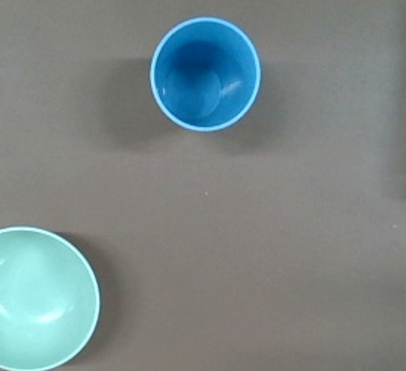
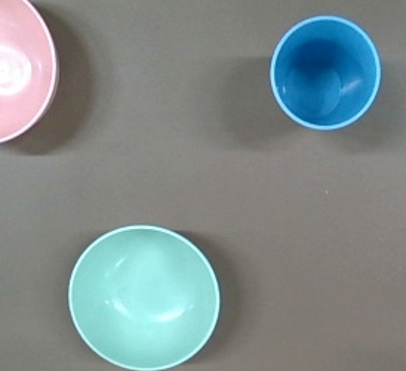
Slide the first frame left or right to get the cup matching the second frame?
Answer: Right.
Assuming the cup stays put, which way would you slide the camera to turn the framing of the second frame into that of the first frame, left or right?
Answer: Right.
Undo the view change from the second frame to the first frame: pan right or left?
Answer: Left.
